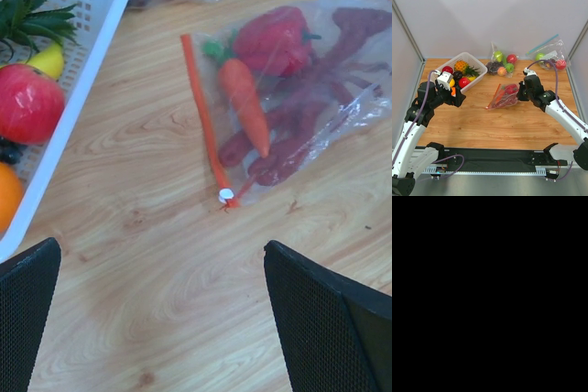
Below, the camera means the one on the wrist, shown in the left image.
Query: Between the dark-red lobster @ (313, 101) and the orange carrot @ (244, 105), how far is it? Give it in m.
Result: 0.086 m
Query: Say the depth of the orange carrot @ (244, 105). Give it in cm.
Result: 43.7 cm
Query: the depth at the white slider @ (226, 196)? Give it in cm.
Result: 40.2 cm
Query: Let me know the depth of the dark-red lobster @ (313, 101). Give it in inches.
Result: 17.7 in
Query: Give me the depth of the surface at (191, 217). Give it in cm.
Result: 42.1 cm
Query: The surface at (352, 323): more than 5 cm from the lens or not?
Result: yes
